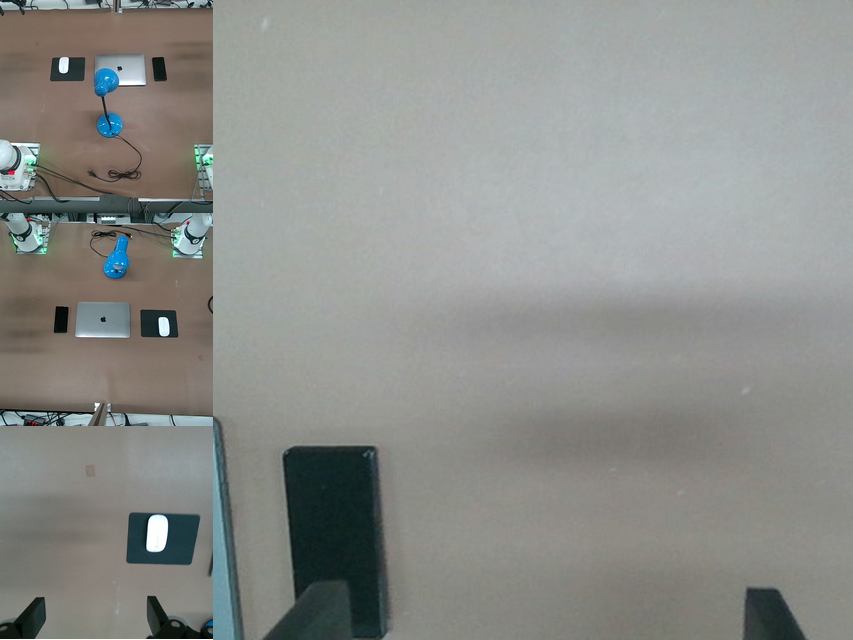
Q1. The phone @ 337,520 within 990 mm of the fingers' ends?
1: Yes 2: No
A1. 1

